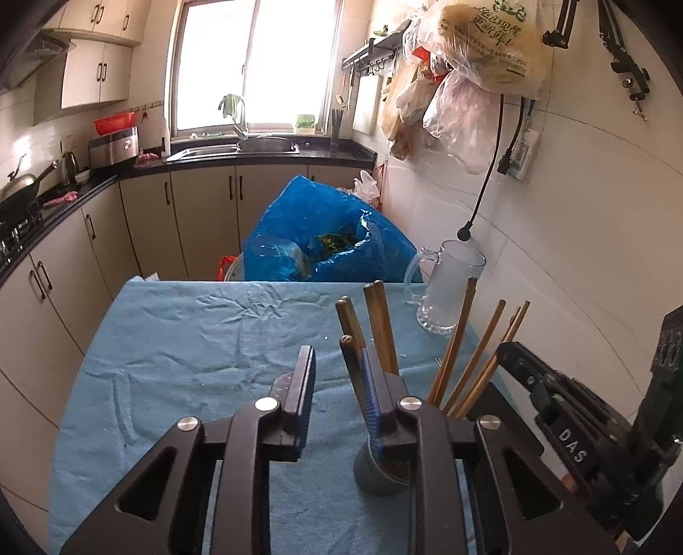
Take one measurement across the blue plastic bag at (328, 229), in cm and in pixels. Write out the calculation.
Actual size ≈ 39.0 cm
Endpoints: (255, 228), (399, 230)
Size in pixels = √((399 - 255)² + (230 - 228)²) = 144 px
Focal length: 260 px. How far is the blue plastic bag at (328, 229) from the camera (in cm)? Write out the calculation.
Depth = focal length × actual size / size in pixels = 260 × 39.0 / 144 = 70.4 cm
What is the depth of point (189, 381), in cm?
30.2
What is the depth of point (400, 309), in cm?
48.4
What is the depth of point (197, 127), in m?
1.438
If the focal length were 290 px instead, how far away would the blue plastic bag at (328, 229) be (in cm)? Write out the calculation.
Depth = focal length × actual size / size in pixels = 290 × 39.0 / 144 = 78.5 cm
